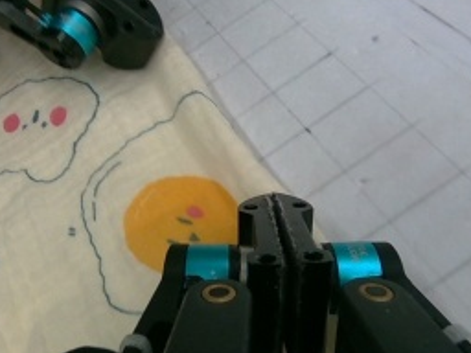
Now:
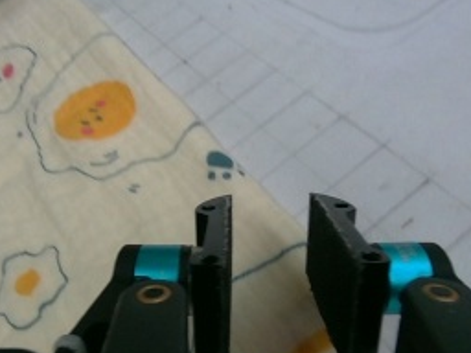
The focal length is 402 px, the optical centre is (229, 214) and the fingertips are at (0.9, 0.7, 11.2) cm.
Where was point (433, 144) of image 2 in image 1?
out of view
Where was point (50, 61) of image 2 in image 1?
[119, 117]
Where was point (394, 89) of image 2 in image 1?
out of view
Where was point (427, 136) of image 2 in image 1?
out of view
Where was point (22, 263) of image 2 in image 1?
out of view
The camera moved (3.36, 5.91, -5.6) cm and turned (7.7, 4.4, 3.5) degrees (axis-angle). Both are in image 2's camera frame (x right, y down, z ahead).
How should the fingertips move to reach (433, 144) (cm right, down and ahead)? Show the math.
Match in image 1: out of view, so can't triangulate
Estimated depth ≈ 13.3 cm
Right of the camera = (x - centre x) * depth / focal length = (433 - 229) * 13.3 / 402 = 6.7 cm
Down from the camera = (y - centre y) * depth / focal length = (144 - 214) * 13.3 / 402 = -2.3 cm
From the fingertips = (right, down, depth) - fingertips = (6.7, -2.3, 13.3) - (0.9, 0.7, 11.2) = (5.8, -3.0, 2.1) cm
Between the fingers? no
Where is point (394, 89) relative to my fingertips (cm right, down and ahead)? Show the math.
Match in image 1: out of view, so can't triangulate
Estimated depth ≈ 14.8 cm
Right of the camera = (x - centre x) * depth / focal length = (394 - 229) * 14.8 / 402 = 6.1 cm
Down from the camera = (y - centre y) * depth / focal length = (89 - 214) * 14.8 / 402 = -4.6 cm
From the fingertips = (right, down, depth) - fingertips = (6.1, -4.6, 14.8) - (0.9, 0.7, 11.2) = (5.2, -5.3, 3.6) cm
Between the fingers? no
